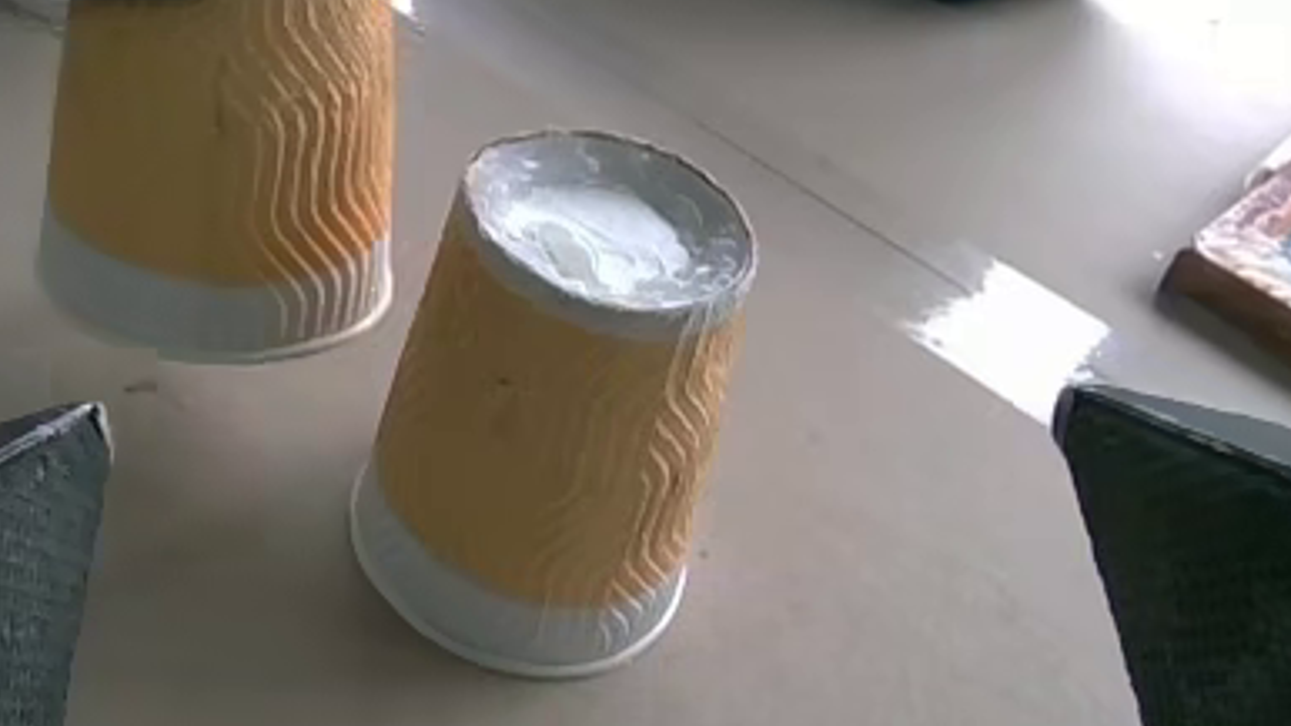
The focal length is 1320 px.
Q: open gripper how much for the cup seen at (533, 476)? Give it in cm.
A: Somewhere near 5.9 centimetres.
